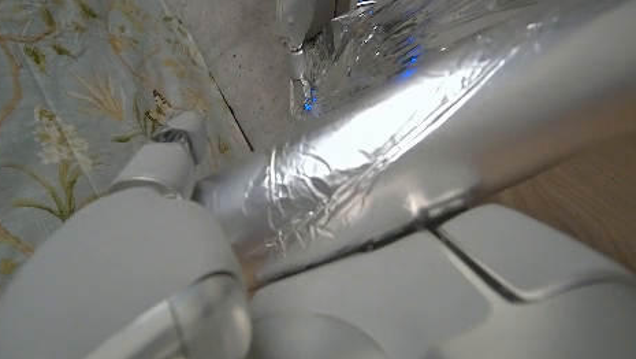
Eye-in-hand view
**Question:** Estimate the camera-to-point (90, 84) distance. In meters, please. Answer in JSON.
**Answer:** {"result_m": 0.513}

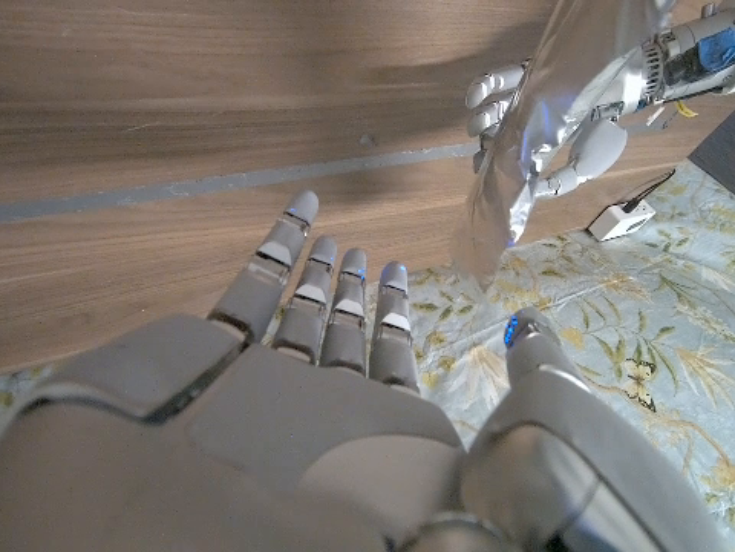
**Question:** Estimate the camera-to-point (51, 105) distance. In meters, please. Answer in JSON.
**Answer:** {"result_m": 0.273}

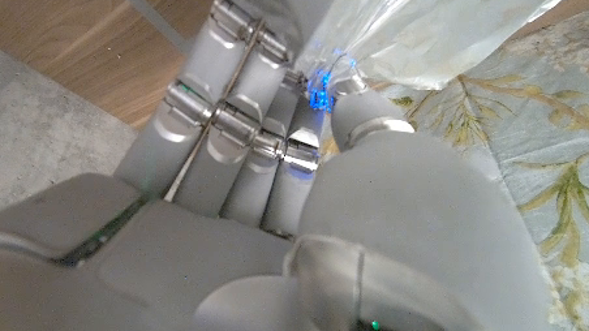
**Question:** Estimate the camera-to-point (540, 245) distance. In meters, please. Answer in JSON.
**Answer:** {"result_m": 0.368}

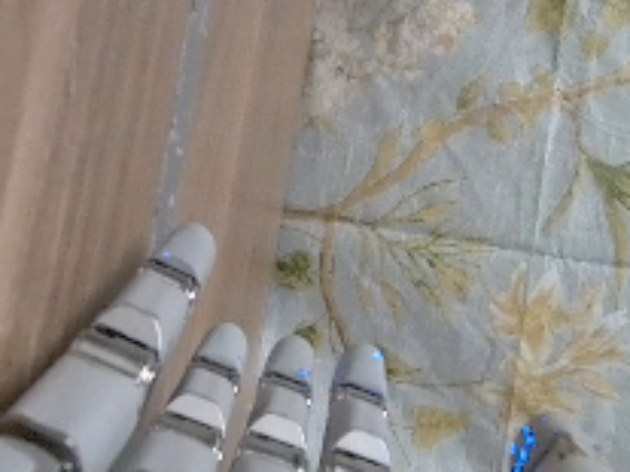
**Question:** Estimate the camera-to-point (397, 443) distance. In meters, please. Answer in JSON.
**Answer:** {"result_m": 0.455}

